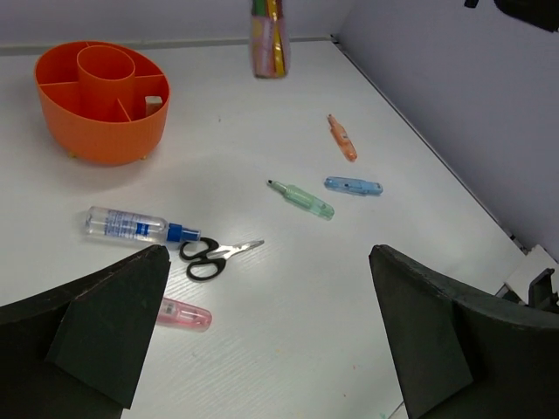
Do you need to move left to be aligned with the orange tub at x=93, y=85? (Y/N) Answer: Y.
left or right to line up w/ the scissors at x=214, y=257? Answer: Left.
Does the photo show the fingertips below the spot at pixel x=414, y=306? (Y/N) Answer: N.
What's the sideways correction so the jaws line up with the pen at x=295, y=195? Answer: 0.028 m right.
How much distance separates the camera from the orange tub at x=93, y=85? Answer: 0.379 m.
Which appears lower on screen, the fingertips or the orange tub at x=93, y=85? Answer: The fingertips.
